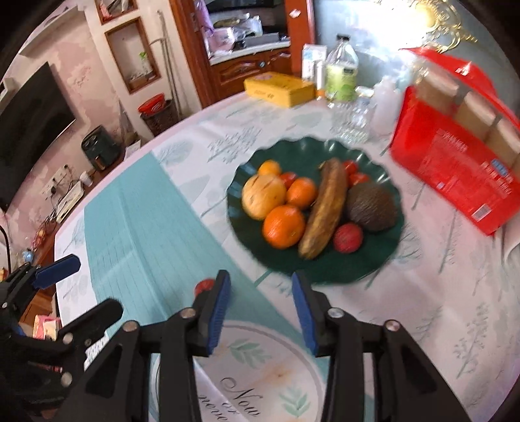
Would a 2cm slot accommodate the brown banana widthwise? -> nope
What's the range from the camera to the green plate? -> 18.8cm
Distance from the brown banana at (325, 208) to the green plate at (383, 260)? -> 9.0cm
camera to the brown banana distance pls -> 20.4cm
